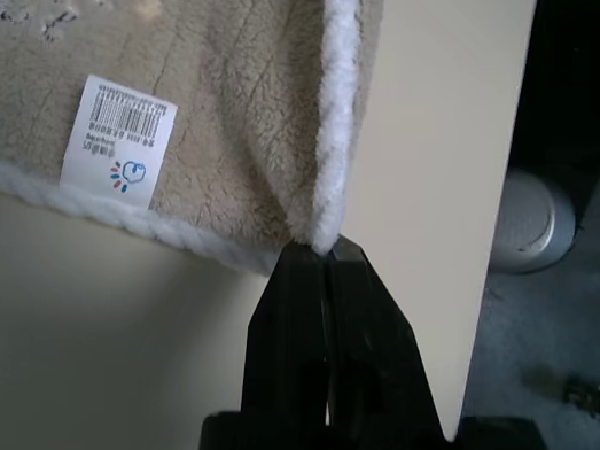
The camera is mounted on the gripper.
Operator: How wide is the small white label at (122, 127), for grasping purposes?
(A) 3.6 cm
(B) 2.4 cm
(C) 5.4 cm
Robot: B
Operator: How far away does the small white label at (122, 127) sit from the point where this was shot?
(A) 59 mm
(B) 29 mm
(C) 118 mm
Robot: C
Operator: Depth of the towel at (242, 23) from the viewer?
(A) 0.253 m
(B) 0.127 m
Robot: B
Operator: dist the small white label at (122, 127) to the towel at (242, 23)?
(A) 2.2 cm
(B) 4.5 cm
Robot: B
